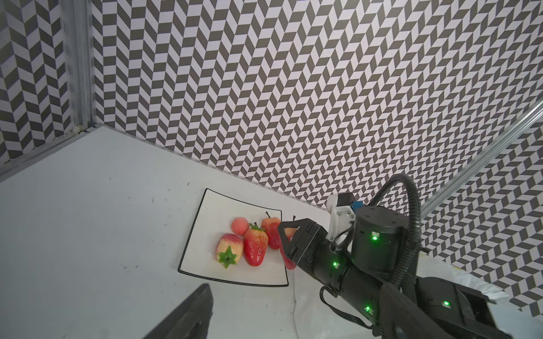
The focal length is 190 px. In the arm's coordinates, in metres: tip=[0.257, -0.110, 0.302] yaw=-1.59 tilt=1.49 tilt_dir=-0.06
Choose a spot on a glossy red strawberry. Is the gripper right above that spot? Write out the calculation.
Glossy red strawberry: pixel (256, 248)
Where the gripper would land: below the image
Offset right in the image ≈ 0.058 m
Offset up in the image ≈ 0.237 m
Image right, in the arm's axes = (cos(yaw), sin(yaw)) = (cos(-1.59), sin(-1.59)) = (-0.019, -1.000)
Image up, in the arm's axes = (-sin(yaw), cos(yaw)) = (1.000, -0.019)
Move = offset right × image right + offset up × image up = 0.058 × (-0.019, -1.000) + 0.237 × (1.000, -0.019) = (0.236, -0.063) m
New position = tip + move = (0.257, -0.110) + (0.236, -0.063) = (0.493, -0.173) m
Distance to move = √(0.236² + (-0.063)²) = 0.244 m
Lined up (within 0.02 m)? 0.244 ≥ 0.02, so no
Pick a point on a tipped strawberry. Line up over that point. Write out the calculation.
Tipped strawberry: pixel (230, 249)
Where the gripper would land: below the image
Offset right in the image ≈ 0.005 m
Offset up in the image ≈ 0.217 m
Image right, in the arm's axes = (cos(yaw), sin(yaw)) = (cos(-1.59), sin(-1.59)) = (-0.019, -1.000)
Image up, in the arm's axes = (-sin(yaw), cos(yaw)) = (1.000, -0.019)
Move = offset right × image right + offset up × image up = 0.005 × (-0.019, -1.000) + 0.217 × (1.000, -0.019) = (0.217, -0.009) m
New position = tip + move = (0.257, -0.110) + (0.217, -0.009) = (0.474, -0.119) m
Distance to move = √(0.217² + (-0.009)²) = 0.217 m
Lined up to begin with (within 0.02 m)? 0.217 ≥ 0.02, so no
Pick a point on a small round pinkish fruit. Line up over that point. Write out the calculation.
Small round pinkish fruit: pixel (239, 226)
Where the gripper would land: below the image
Offset right in the image ≈ 0.013 m
Offset up in the image ≈ 0.296 m
Image right, in the arm's axes = (cos(yaw), sin(yaw)) = (cos(-1.59), sin(-1.59)) = (-0.019, -1.000)
Image up, in the arm's axes = (-sin(yaw), cos(yaw)) = (1.000, -0.019)
Move = offset right × image right + offset up × image up = 0.013 × (-0.019, -1.000) + 0.296 × (1.000, -0.019) = (0.296, -0.019) m
New position = tip + move = (0.257, -0.110) + (0.296, -0.019) = (0.553, -0.129) m
Distance to move = √(0.296² + (-0.019)²) = 0.297 m
Lined up to begin with (within 0.02 m)? 0.297 ≥ 0.02, so no
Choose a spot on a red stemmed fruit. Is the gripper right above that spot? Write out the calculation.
Red stemmed fruit: pixel (271, 231)
Where the gripper would land: below the image
Offset right in the image ≈ 0.089 m
Offset up in the image ≈ 0.295 m
Image right, in the arm's axes = (cos(yaw), sin(yaw)) = (cos(-1.59), sin(-1.59)) = (-0.019, -1.000)
Image up, in the arm's axes = (-sin(yaw), cos(yaw)) = (1.000, -0.019)
Move = offset right × image right + offset up × image up = 0.089 × (-0.019, -1.000) + 0.295 × (1.000, -0.019) = (0.293, -0.095) m
New position = tip + move = (0.257, -0.110) + (0.293, -0.095) = (0.550, -0.205) m
Distance to move = √(0.293² + (-0.095)²) = 0.308 m
Lined up (within 0.02 m)? 0.308 ≥ 0.02, so no
